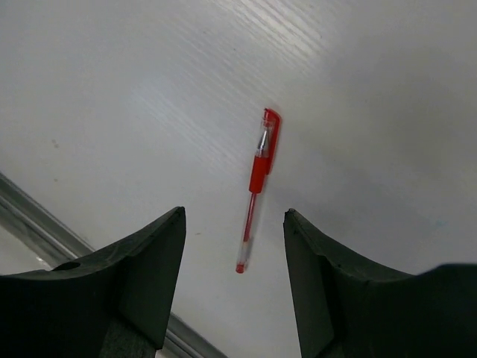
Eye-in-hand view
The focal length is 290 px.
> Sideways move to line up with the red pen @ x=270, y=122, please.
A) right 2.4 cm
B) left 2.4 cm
A) right 2.4 cm
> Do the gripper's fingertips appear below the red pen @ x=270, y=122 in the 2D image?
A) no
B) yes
B) yes
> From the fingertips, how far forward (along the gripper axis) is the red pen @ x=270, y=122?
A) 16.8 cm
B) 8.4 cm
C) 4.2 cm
B) 8.4 cm
